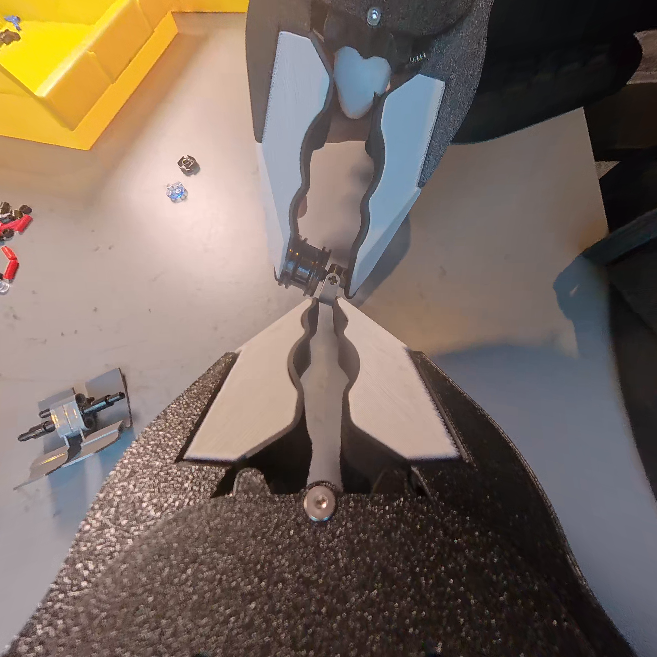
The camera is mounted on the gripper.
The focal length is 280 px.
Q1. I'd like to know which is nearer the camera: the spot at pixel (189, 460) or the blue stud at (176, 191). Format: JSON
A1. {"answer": "spot at pixel (189, 460)"}

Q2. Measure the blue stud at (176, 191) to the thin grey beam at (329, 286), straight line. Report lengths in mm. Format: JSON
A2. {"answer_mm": 183}

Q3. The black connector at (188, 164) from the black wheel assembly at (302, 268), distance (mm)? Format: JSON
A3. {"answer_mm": 181}

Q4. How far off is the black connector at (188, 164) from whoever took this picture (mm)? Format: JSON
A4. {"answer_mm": 238}

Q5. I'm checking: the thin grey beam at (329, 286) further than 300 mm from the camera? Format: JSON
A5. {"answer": false}

